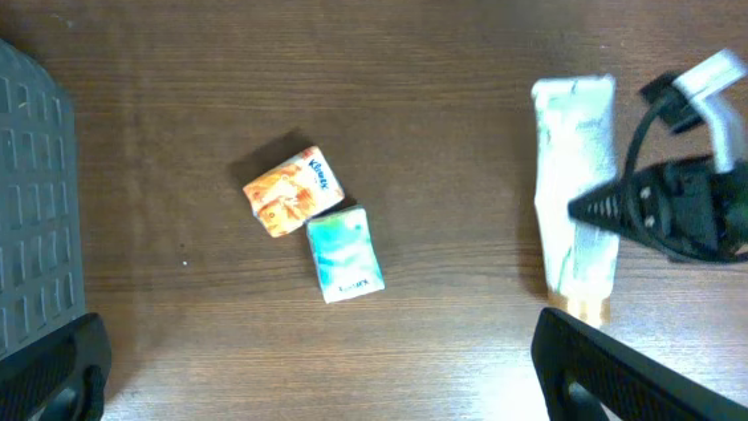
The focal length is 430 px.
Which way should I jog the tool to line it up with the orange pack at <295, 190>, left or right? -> Left!
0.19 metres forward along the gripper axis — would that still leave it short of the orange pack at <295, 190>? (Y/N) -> Y.
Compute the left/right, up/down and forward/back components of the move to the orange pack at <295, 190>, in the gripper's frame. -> Left 0.026 metres, then down 0.098 metres, then forward 0.262 metres.
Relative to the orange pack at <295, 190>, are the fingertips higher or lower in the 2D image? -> Lower.
